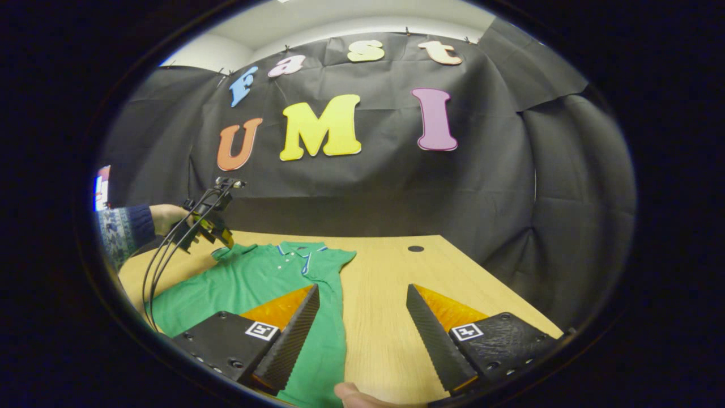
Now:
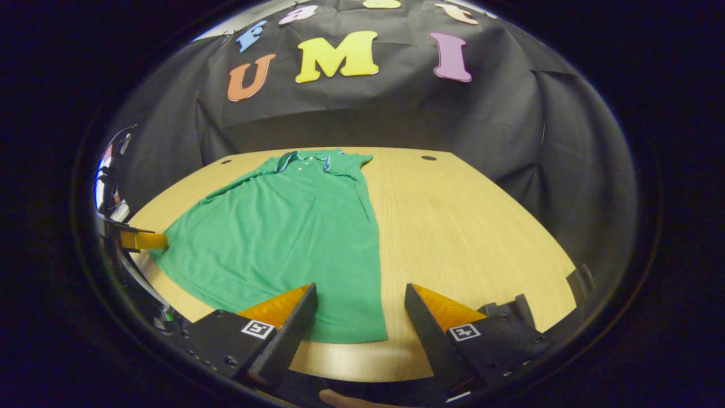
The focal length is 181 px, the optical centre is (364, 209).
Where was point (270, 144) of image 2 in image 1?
[257, 227]
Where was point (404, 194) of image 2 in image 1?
[381, 308]
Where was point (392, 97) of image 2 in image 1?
[375, 182]
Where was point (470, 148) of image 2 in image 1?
[460, 226]
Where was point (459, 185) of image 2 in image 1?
[445, 284]
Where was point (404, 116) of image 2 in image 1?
[389, 202]
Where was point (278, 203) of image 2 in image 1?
hidden
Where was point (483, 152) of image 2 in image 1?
[474, 228]
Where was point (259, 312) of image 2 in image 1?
on the gripper
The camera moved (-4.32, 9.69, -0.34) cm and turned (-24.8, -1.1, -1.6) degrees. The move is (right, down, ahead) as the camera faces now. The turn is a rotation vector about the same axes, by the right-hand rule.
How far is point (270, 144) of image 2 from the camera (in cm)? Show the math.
Match in image 1: (257, 227)
Lens distortion: too large to triangulate
Estimated depth ≈ 71.3 cm
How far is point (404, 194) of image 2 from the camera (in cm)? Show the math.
Match in image 1: (381, 308)
Lens distortion: too large to triangulate
Estimated depth ≈ 33.5 cm
